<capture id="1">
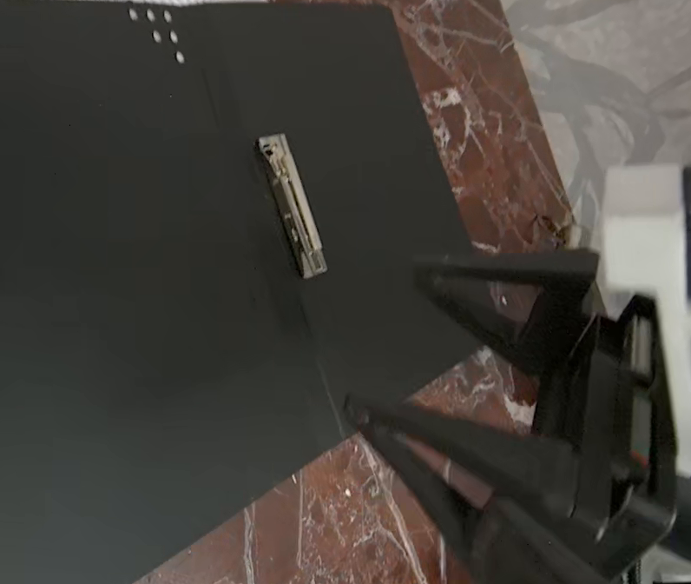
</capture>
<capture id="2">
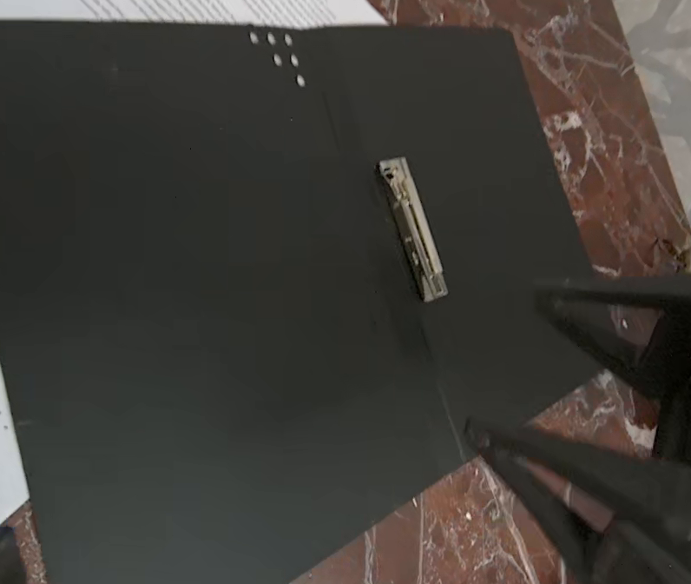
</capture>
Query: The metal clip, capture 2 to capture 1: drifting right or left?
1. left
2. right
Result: 1
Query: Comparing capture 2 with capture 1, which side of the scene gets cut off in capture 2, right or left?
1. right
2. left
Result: 1
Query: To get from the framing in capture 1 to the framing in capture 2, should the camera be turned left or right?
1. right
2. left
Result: 2
